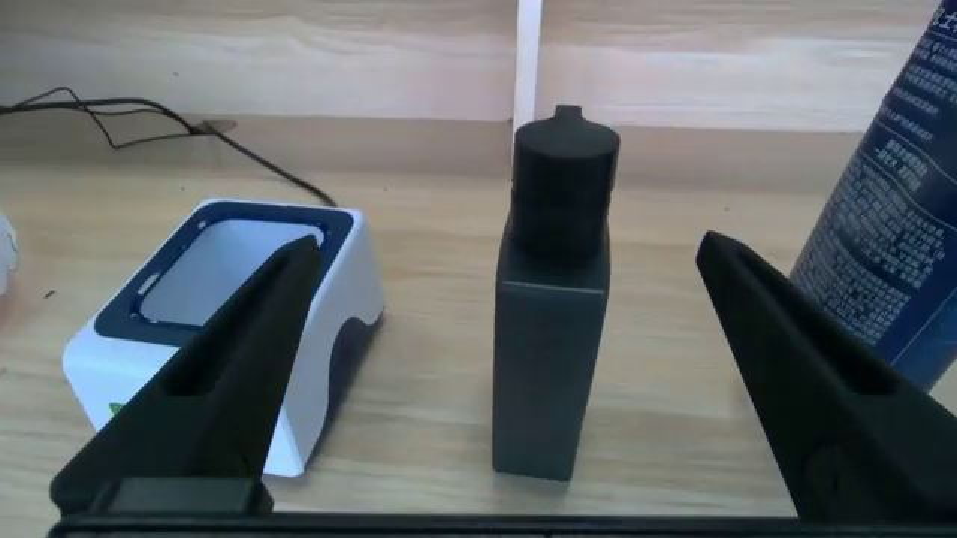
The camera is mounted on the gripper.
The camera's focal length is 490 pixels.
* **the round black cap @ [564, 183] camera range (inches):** 5.1
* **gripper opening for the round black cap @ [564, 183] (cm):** 2.7
